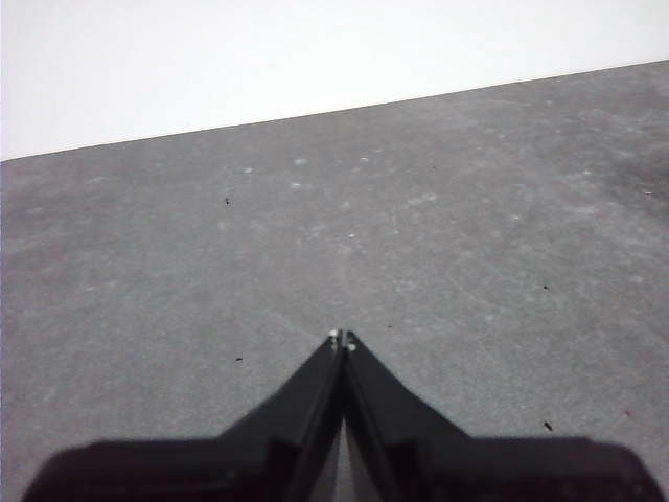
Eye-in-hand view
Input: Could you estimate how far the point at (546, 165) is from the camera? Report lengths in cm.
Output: 52.7 cm.
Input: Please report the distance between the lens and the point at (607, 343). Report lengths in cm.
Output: 29.4 cm.
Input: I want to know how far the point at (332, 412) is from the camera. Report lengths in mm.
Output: 110 mm.
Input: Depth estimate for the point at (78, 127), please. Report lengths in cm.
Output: 68.9 cm.
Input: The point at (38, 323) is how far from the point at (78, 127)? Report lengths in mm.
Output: 436 mm.
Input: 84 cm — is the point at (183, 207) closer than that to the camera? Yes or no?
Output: Yes.
